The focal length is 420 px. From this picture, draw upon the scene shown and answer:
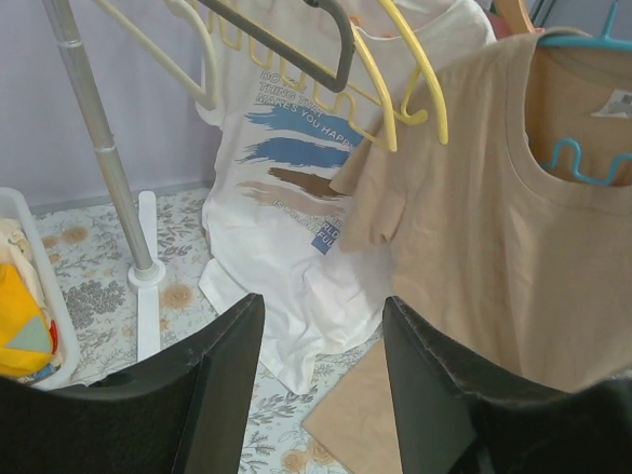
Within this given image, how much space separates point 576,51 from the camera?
0.320m

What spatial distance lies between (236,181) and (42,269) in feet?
1.015

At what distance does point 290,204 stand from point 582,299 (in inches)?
17.71

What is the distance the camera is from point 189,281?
68.0cm

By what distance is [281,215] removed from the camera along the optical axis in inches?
28.34

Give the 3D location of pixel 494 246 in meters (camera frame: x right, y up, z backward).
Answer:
(0.192, -0.010, -0.446)

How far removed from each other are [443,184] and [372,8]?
0.202m

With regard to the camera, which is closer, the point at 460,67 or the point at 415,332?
the point at 415,332

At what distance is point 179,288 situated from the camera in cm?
66.8

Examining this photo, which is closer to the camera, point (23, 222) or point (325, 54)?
point (325, 54)

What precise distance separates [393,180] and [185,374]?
1.484 feet

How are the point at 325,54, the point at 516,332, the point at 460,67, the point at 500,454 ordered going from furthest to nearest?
the point at 325,54
the point at 516,332
the point at 460,67
the point at 500,454

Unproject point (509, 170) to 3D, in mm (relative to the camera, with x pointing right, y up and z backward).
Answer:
(184, 64, -395)

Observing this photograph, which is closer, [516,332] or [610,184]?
[610,184]

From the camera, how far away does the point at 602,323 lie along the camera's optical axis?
376 millimetres

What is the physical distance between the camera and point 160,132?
2.444 feet

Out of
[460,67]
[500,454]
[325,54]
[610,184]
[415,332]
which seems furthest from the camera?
[325,54]

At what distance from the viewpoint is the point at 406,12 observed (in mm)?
425

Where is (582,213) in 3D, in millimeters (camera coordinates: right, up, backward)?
(239, 21, -366)

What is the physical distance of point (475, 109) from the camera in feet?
1.293

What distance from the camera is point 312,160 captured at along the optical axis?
629mm

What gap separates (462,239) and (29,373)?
53.2 cm

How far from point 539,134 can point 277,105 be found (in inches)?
14.15
